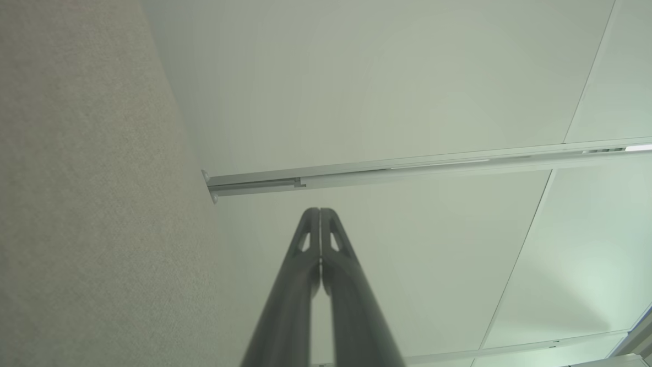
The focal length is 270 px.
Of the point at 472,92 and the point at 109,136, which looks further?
the point at 472,92

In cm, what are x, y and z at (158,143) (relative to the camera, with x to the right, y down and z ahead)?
(-17.4, -4.1, 27.9)

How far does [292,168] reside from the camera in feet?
2.427

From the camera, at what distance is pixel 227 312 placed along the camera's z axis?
39.9cm

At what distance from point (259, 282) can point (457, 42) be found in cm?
91.6

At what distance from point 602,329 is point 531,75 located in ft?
4.604

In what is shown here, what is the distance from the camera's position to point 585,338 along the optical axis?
1222mm

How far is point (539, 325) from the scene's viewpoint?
1142mm

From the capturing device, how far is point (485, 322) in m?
1.100

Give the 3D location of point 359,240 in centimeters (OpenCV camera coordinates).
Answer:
(11.1, 18.7, 86.7)

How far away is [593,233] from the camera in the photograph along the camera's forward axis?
0.912 meters

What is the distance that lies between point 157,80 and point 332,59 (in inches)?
15.99

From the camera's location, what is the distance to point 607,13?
0.604 meters

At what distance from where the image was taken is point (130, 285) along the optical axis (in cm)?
20.5

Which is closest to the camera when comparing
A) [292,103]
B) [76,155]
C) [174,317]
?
[76,155]

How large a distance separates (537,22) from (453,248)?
2.158 feet

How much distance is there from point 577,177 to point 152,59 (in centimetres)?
108.8

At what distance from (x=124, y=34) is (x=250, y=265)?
0.777 m

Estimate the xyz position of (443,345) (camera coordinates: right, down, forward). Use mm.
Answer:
(531, 735, 1165)

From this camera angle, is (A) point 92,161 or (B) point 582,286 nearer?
(A) point 92,161

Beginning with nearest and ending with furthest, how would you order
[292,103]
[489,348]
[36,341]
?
[36,341]
[292,103]
[489,348]

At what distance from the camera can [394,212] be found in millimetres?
827

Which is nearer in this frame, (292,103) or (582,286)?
(292,103)
